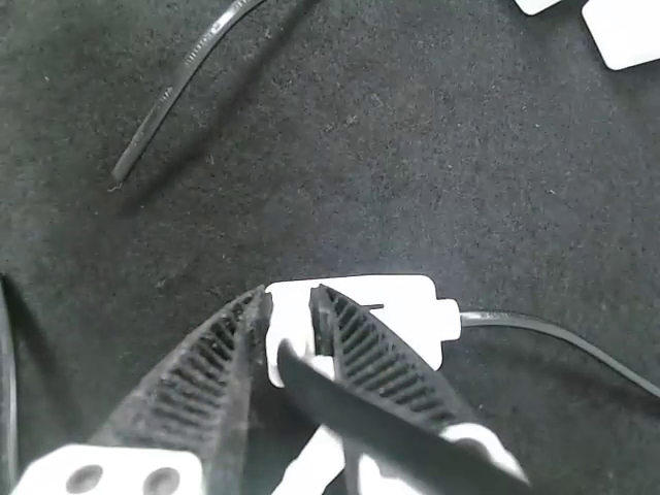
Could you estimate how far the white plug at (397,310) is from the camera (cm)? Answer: 13.3 cm
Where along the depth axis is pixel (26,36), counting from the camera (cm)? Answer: 15.3 cm
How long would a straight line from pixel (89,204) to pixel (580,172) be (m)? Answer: 0.165 m
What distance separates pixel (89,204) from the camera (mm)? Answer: 146 mm
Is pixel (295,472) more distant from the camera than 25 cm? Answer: no
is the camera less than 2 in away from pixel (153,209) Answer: no
